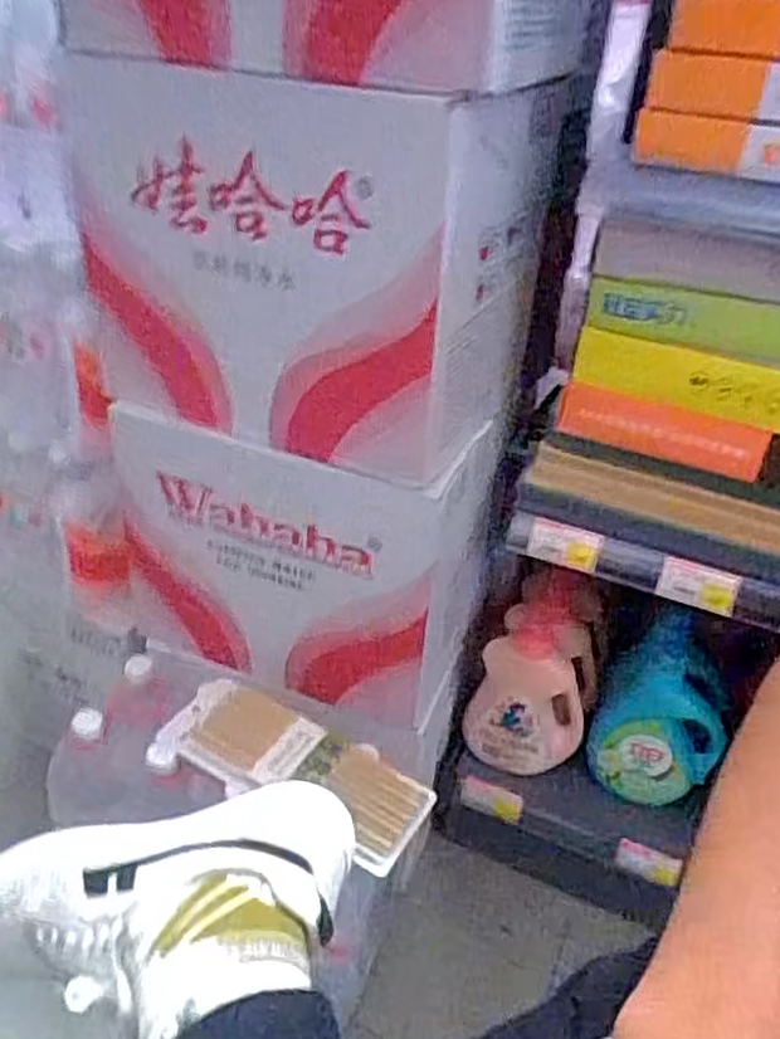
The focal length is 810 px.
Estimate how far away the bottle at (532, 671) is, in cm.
102.0
